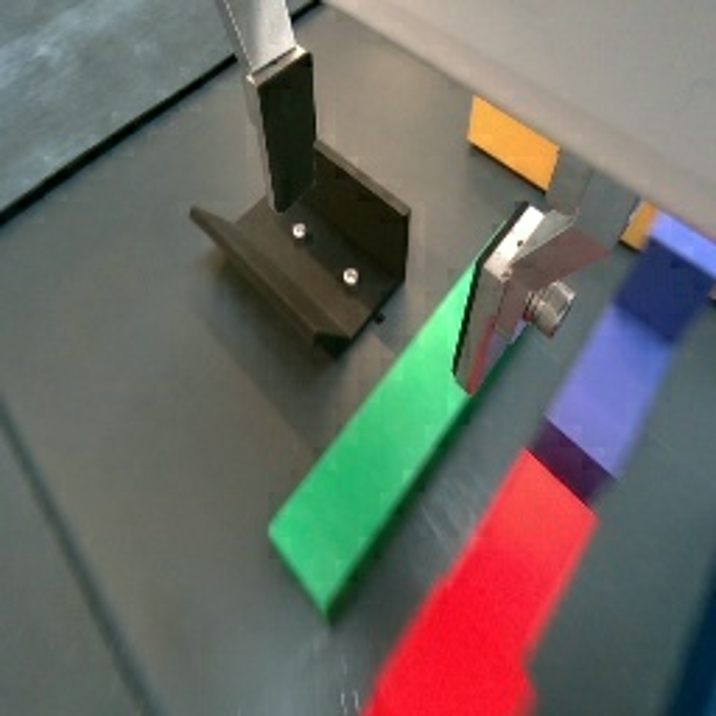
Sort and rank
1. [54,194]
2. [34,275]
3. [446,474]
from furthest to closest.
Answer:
[54,194], [34,275], [446,474]

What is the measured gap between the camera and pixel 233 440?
258 millimetres

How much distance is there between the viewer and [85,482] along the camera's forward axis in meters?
0.25

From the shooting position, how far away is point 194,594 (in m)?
0.22

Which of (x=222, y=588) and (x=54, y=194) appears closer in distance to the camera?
(x=222, y=588)

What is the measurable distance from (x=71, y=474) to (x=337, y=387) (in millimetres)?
160

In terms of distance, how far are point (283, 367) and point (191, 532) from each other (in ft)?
0.30

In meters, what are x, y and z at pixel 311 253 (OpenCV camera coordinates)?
(-0.027, -0.056, 0.311)

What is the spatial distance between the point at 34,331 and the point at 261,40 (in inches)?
10.16

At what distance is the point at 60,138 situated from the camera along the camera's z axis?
36.3cm

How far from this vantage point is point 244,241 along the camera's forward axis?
30.5cm

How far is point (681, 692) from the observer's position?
7.41 inches

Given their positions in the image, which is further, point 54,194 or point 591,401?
point 54,194

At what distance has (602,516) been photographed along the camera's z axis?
9.09 inches

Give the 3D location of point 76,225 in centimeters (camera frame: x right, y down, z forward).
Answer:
(-21.7, -7.9, 34.4)

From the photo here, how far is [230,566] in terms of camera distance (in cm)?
22.8

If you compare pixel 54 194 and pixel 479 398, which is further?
pixel 54 194

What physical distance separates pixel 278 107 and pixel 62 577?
7.97 inches

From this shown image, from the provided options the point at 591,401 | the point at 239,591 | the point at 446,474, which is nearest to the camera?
the point at 591,401

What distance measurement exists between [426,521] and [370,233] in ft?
0.48

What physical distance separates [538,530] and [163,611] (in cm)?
18.1

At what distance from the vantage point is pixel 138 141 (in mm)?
388

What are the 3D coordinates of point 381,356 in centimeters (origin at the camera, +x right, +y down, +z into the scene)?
(2.0, -0.1, 27.9)
